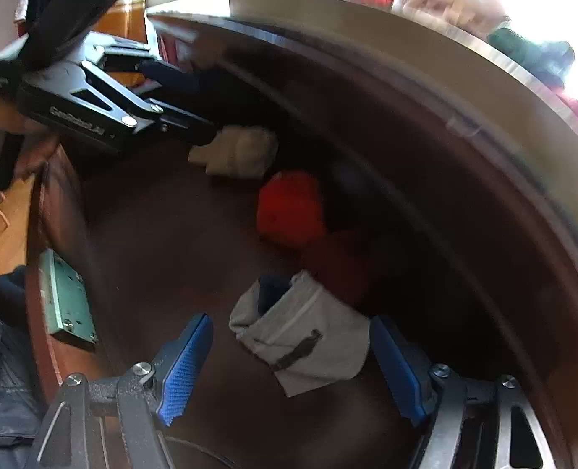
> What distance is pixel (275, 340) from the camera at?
0.165 meters
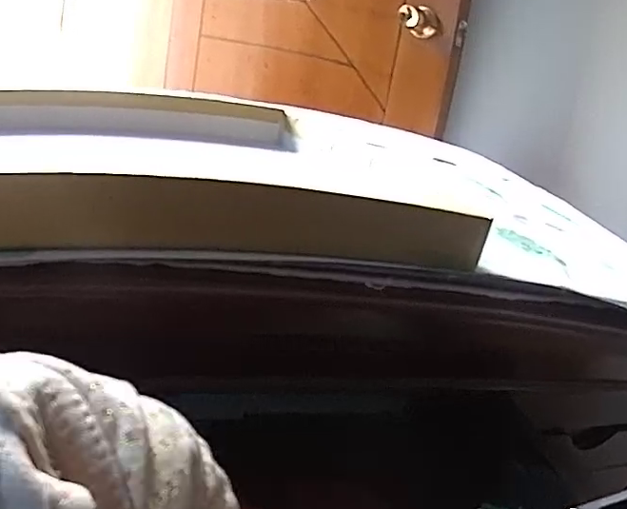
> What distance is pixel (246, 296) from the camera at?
0.220 meters
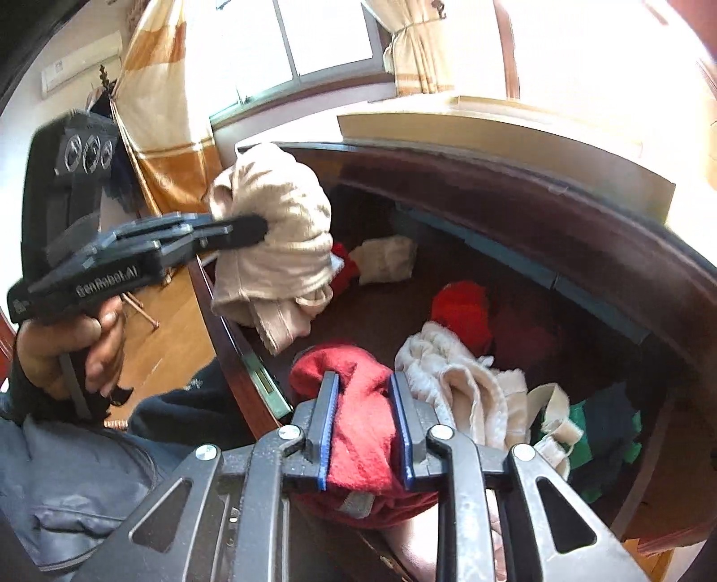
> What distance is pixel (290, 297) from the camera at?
0.155 meters
